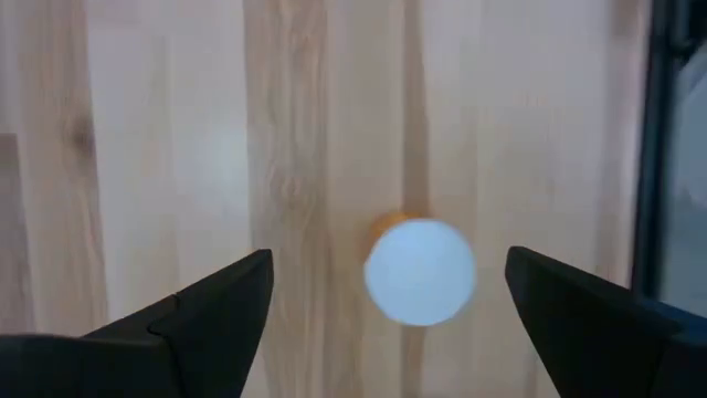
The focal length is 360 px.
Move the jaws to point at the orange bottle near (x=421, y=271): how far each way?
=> Right: 1.6 cm and down: 2.1 cm.
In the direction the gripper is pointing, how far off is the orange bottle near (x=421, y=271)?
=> About 3.2 cm.
